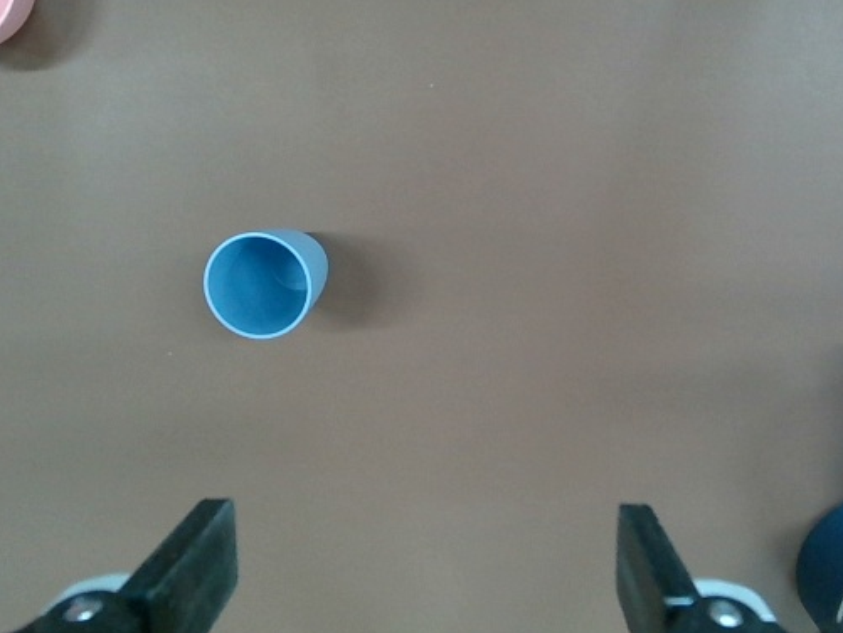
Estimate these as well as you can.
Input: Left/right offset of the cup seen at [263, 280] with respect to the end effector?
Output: left by 16.7 cm
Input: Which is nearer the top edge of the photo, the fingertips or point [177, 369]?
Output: point [177, 369]
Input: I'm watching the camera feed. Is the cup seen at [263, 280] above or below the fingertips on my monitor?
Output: above
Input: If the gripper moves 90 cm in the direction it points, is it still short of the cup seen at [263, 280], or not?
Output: no
